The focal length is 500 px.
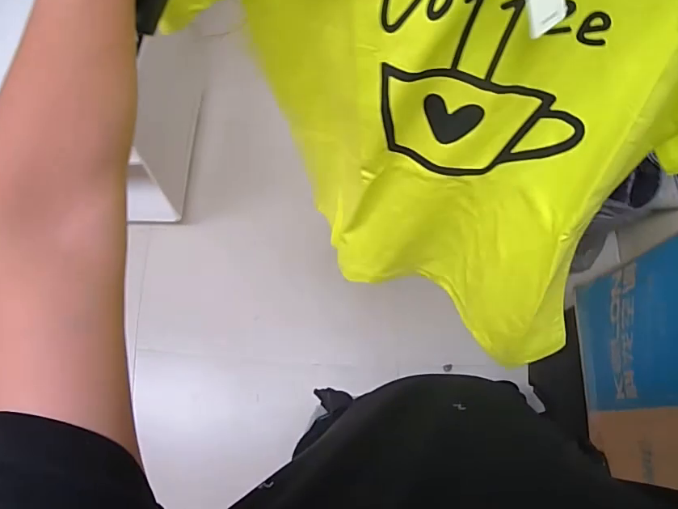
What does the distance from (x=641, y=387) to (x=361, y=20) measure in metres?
0.74

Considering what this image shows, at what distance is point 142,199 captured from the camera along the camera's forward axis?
4.182 feet

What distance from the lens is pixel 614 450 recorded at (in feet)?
2.71

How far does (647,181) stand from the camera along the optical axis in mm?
1182

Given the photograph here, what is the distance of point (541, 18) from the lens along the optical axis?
31.6cm

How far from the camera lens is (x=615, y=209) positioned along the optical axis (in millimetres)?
1138

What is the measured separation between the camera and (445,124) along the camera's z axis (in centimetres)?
48.7

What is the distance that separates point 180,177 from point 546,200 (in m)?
1.23

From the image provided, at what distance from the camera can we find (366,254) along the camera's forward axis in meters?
0.66

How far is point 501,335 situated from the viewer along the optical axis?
582 mm

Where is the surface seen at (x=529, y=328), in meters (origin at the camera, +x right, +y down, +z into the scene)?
(0.221, 0.090, 0.551)

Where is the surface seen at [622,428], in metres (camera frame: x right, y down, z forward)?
(0.525, 0.349, 0.801)

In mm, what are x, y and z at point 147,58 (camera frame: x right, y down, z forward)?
(-641, -610, 1447)

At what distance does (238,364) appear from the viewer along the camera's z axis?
1.44 m
